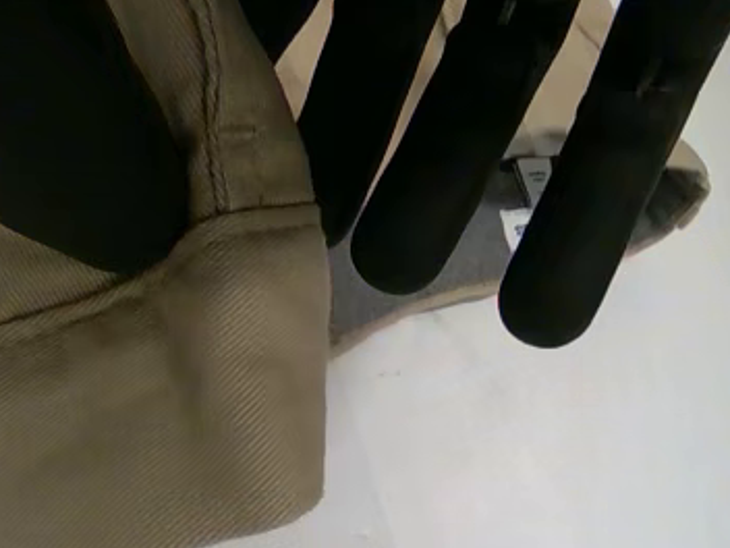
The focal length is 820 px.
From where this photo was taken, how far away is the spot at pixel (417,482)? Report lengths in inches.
8.8 in
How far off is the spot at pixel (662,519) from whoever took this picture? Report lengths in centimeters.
31.9 cm
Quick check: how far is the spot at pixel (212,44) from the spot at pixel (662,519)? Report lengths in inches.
11.1 in
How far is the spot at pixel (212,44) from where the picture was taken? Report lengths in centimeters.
10.6 cm
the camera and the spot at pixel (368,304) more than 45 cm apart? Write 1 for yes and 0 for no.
0
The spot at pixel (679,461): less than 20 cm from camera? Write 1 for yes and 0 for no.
0
